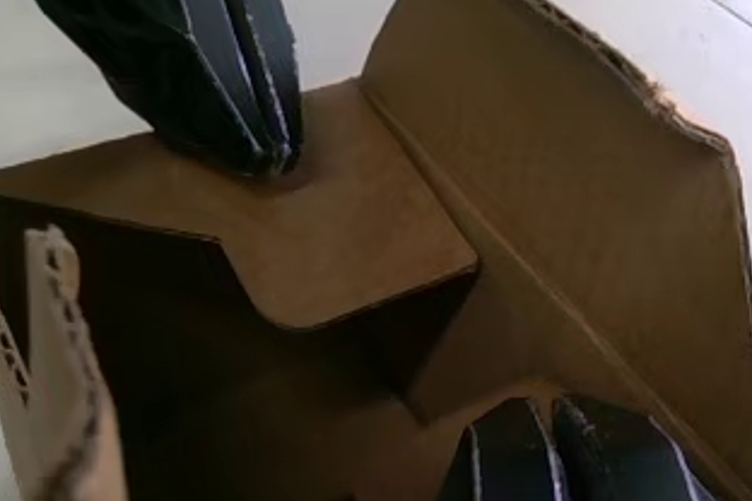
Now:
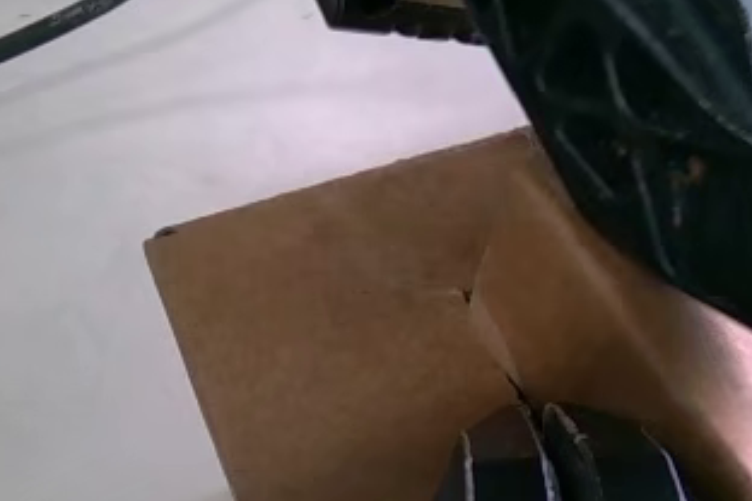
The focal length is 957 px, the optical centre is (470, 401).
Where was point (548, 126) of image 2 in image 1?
moved
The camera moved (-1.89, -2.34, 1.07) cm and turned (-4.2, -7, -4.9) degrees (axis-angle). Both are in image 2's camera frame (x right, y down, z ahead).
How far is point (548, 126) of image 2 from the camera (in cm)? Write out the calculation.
Same point in image 1: it moved, so can't triangulate
Estimated depth ≈ 9.6 cm
